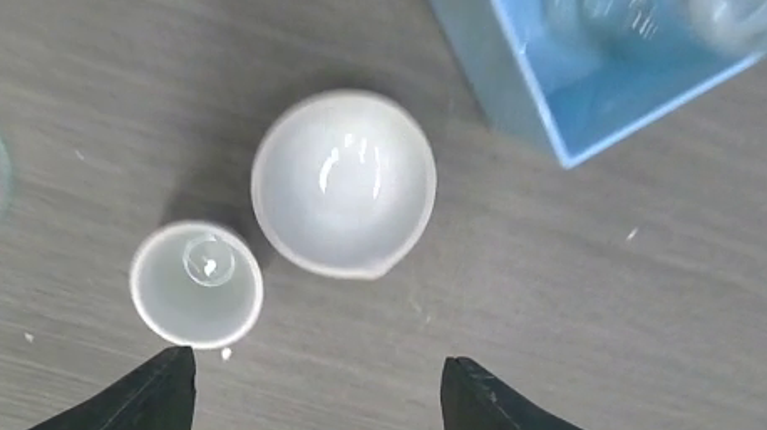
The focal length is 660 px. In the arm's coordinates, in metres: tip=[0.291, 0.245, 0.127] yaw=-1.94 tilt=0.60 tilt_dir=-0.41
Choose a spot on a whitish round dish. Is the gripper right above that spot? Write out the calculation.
Whitish round dish: pixel (344, 181)
Where the gripper would land: (312, 273)
Offset right in the picture ≈ 0.011 m
Offset up in the picture ≈ 0.032 m
Picture right, in the arm's axes = (cos(yaw), sin(yaw)) = (cos(-1.94), sin(-1.94)) = (-0.361, -0.933)
Picture up, in the arm's axes = (-sin(yaw), cos(yaw)) = (0.933, -0.361)
Move = offset right * picture right + offset up * picture up = 0.011 * (-0.361, -0.933) + 0.032 * (0.933, -0.361) = (0.026, -0.022) m
Target = tip + move = (0.291, 0.245) + (0.026, -0.022) = (0.317, 0.223) m
Distance to move = sqrt(0.026^2 + (-0.022)^2) = 0.034 m
Lined up (within 0.02 m)? 0.034 >= 0.02, so no
